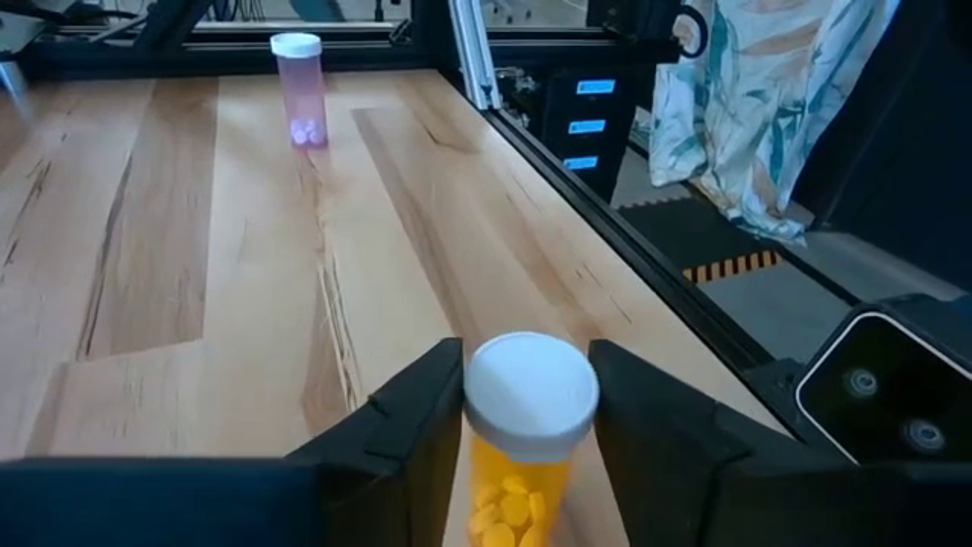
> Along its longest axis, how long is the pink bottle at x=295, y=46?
0.063 m
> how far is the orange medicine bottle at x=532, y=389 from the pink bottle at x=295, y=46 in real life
0.260 m
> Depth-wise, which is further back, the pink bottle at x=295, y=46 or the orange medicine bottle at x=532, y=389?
the pink bottle
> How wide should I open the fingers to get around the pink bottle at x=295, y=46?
0.022 m
